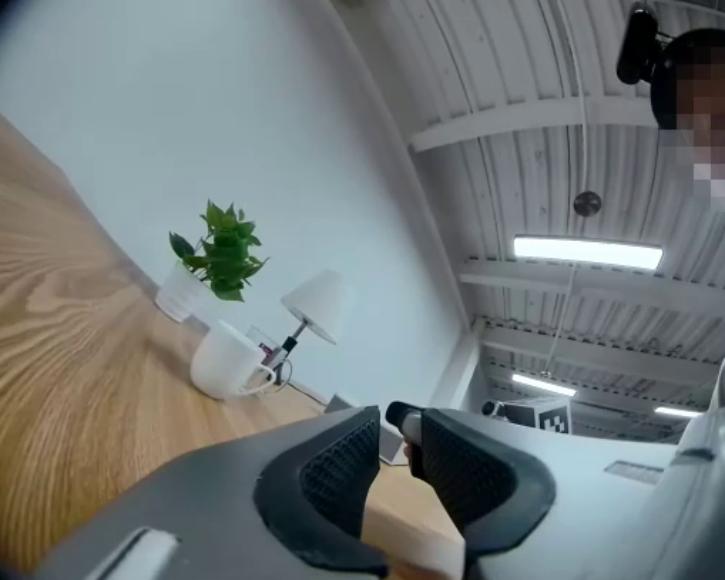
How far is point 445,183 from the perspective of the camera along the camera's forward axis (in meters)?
2.066

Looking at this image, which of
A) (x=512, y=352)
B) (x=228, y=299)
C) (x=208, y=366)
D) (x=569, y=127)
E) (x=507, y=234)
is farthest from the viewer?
(x=512, y=352)

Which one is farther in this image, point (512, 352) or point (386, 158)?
point (512, 352)

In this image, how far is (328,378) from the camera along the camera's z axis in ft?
4.900

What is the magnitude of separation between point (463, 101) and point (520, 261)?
183.0cm

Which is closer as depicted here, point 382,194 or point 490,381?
point 382,194

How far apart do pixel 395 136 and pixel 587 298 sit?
2.799m

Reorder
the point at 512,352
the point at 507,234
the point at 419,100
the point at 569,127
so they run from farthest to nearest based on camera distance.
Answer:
the point at 512,352, the point at 507,234, the point at 419,100, the point at 569,127

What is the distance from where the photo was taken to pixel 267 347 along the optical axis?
357mm

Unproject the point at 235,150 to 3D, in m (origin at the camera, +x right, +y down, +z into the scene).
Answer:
(-0.668, -0.708, 0.944)

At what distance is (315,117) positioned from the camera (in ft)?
3.868

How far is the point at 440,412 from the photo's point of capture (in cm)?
8.5

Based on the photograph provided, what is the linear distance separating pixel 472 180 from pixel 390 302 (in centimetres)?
149.4

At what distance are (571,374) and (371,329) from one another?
3764 millimetres

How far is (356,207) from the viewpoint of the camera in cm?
150.9

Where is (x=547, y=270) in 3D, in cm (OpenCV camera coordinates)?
(204.5, -23.9, 187.4)

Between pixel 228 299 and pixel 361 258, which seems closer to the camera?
pixel 228 299

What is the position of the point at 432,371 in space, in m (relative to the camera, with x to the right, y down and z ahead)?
(0.870, 1.042, 2.533)

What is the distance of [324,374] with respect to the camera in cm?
146.7

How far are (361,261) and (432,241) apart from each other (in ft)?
3.428

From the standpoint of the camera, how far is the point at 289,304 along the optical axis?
0.607m

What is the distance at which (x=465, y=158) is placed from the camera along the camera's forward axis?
5.739 feet

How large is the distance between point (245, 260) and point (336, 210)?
3.461 ft
